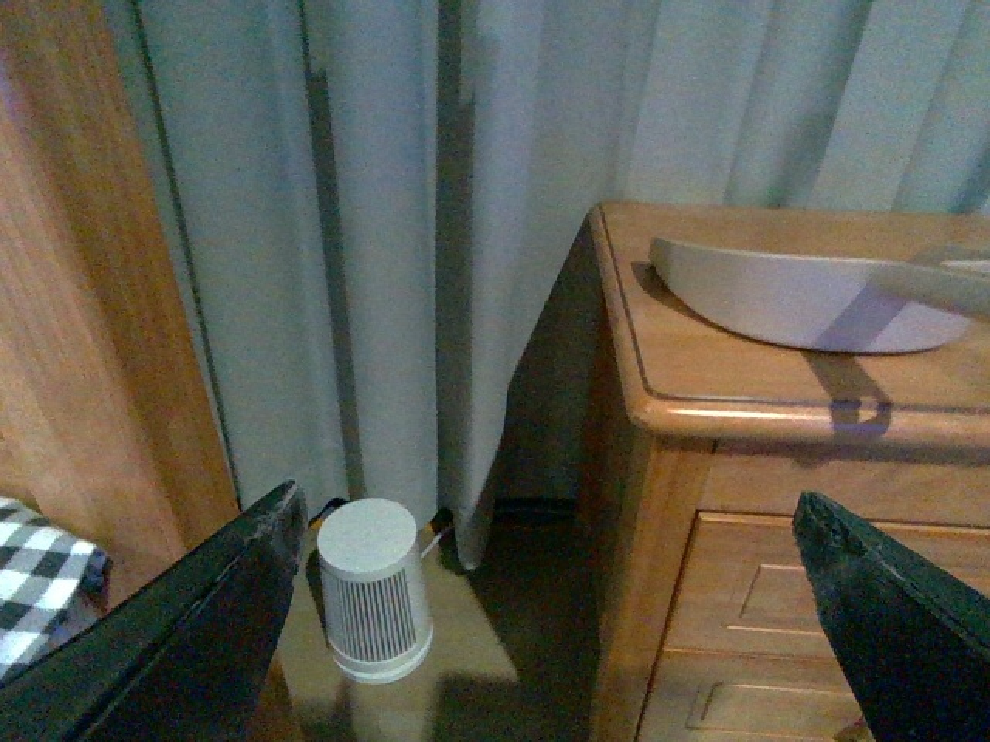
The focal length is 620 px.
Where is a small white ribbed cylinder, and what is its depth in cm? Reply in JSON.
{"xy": [372, 588], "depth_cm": 73.2}
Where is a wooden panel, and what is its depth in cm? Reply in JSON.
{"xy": [79, 309], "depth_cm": 23.6}
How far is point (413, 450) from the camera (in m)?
0.790
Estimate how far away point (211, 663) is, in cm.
7.5
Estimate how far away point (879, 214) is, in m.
0.649
